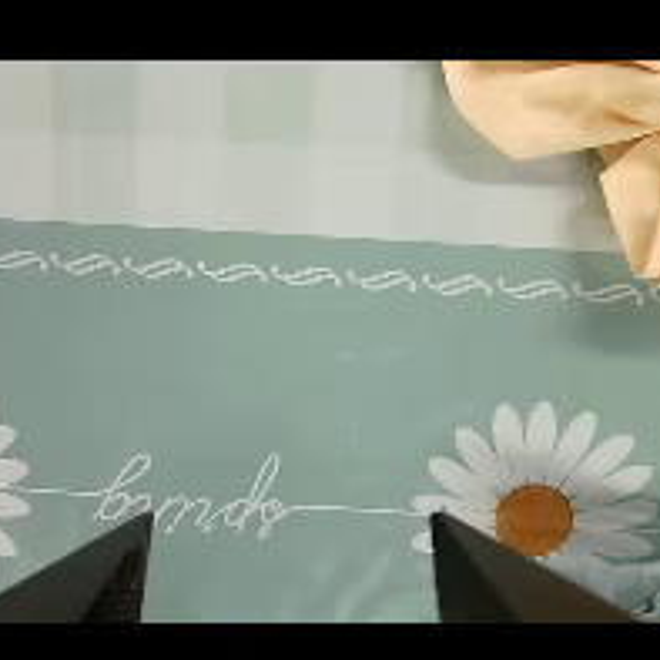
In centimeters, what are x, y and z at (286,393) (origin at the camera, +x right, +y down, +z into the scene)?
(-2.1, 3.1, 37.5)

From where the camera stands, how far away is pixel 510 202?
36.3 centimetres

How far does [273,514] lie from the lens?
384mm

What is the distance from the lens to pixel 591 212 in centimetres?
36.5

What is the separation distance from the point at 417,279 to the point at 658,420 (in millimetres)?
137

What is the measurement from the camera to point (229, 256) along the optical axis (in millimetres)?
364

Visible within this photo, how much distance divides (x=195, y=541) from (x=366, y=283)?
0.515ft

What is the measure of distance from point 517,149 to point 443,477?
15.9cm

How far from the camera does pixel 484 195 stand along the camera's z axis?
363mm

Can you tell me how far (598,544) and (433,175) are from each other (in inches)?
7.92

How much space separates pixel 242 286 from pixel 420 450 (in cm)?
11.9

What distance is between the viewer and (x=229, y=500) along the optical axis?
1.253ft

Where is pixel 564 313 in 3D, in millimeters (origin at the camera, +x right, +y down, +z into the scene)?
(111, -8, 372)

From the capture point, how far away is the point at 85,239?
0.361 m

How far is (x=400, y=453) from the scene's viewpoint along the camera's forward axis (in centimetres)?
38.1

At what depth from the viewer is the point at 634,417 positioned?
0.381 metres

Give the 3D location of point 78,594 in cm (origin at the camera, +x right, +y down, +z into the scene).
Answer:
(-4.7, 4.9, 13.8)

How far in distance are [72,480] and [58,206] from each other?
136 millimetres
